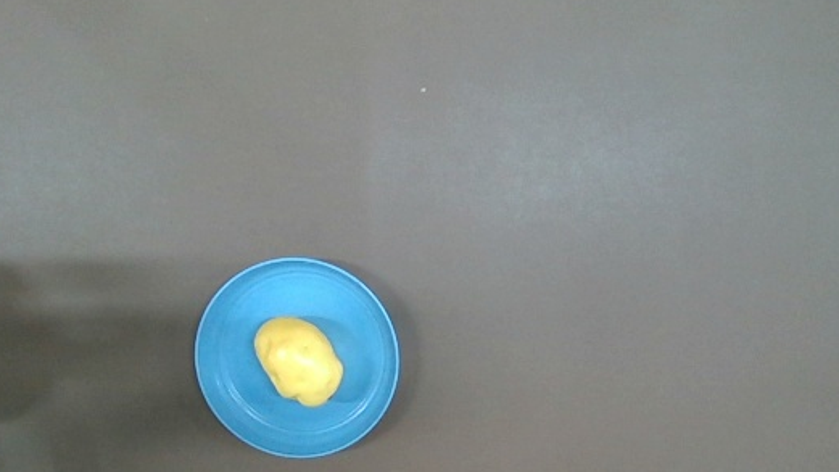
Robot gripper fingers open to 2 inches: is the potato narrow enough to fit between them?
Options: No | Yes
No
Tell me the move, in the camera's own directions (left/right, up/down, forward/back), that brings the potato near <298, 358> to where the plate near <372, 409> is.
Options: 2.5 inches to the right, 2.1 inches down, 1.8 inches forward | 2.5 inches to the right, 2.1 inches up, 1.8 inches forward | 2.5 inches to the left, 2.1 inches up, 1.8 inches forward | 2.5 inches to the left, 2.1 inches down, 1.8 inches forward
2.5 inches to the right, 2.1 inches down, 1.8 inches forward
